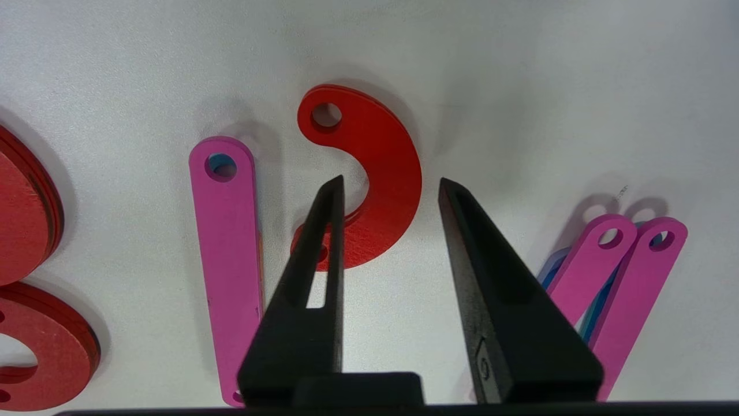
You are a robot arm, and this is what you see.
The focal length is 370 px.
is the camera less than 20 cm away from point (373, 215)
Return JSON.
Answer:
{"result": true}
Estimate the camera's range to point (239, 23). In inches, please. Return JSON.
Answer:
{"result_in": 4.3}
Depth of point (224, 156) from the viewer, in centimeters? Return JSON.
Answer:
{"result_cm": 12.3}
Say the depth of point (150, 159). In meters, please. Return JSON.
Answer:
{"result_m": 0.126}
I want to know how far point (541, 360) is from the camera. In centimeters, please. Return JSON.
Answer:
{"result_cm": 6.5}
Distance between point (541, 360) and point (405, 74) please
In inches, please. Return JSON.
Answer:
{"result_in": 3.5}
